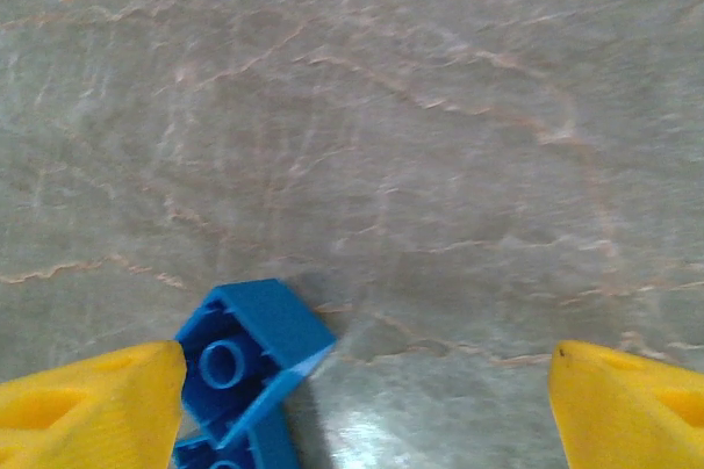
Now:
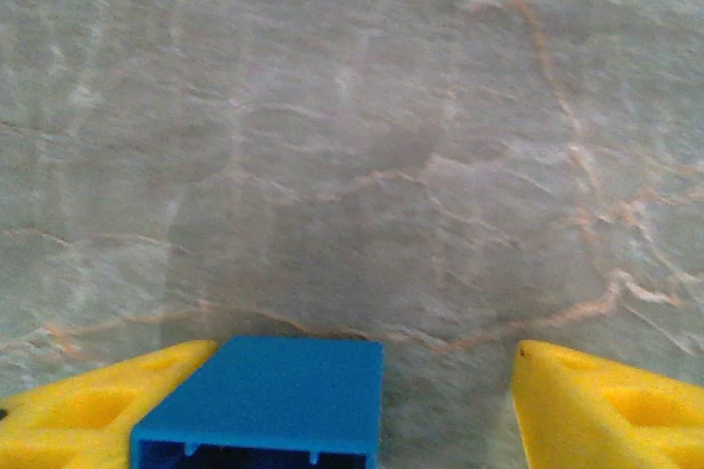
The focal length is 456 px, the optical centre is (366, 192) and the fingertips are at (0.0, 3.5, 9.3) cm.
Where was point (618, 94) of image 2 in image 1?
[640, 211]
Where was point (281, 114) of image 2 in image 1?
[412, 196]
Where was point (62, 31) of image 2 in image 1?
[289, 131]
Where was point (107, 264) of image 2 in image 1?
[294, 273]
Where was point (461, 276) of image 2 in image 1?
[517, 317]
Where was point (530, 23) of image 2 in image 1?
[580, 157]
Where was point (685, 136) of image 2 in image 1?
[690, 245]
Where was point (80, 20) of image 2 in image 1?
[301, 126]
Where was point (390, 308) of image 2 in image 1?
[466, 329]
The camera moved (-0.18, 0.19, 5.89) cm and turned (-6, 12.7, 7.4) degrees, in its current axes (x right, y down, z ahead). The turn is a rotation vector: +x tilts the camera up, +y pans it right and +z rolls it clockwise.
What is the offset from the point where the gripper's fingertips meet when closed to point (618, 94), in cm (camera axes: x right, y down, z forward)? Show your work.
Same point in image 1: (640, 211)
Lens distortion: small
Without the rotation = (640, 211) rotated by (6, -12.7, -7.4) degrees = (515, 138)
Shift in x = 515 - 618 = -103 px
Pixels from centre = 515 - 366 = 149 px
Depth = (focal length · move right - pixels from centre · move ahead) / shift = (456 · (-0.18) - 149 · 5.89) / (-103) = (-82.08 - 877.61) / (-103) = -959.69 / (-103) = 9.3 cm
Right of the camera = (x - centre x) · depth / focal length = (618 - 366) · 9.3 / 456 = 5.1 cm
Down from the camera = (y - centre y) · depth / focal length = (94 - 192) · 9.3 / 456 = -2.0 cm
Offset = (right, down, depth) - fingertips = (5.1, -2.0, 9.3) - (0.0, 3.5, 9.3) = (5.1, -5.5, 0.0) cm
Between the fingers? no
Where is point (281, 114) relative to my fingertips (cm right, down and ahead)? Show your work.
Same point in image 1: (412, 196)
Lens distortion: small
Without the rotation = (412, 196) rotated by (6, -12.7, -7.4) degrees = (308, 149)
Shift in y = 149 - 114 = 35 px
Pixels from centre = 149 - 192 = -43 px
Depth = (focal length · move down - pixels from centre · move ahead) / shift = (456 · 0.19 - (-43) · 5.89) / 35 = (86.64 - (-253.27)) / 35 = 339.91 / 35 = 9.7 cm
Right of the camera = (x - centre x) · depth / focal length = (281 - 366) · 9.7 / 456 = -1.8 cm
Down from the camera = (y - centre y) · depth / focal length = (114 - 192) · 9.7 / 456 = -1.7 cm
Offset = (right, down, depth) - fingertips = (-1.8, -1.7, 9.7) - (0.0, 3.5, 9.3) = (-1.8, -5.2, 0.4) cm
Between the fingers? no
